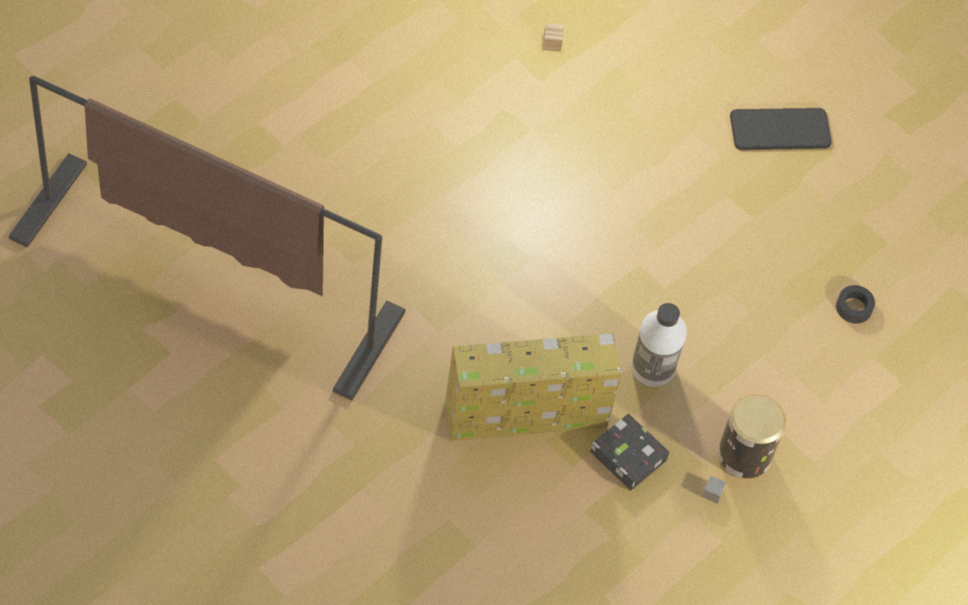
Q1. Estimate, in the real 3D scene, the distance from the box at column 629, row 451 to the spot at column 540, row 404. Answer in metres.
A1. Roughly 0.14 m

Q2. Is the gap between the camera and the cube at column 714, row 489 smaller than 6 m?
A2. Yes

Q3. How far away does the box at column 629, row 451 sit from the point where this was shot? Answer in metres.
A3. Roughly 3.25 m

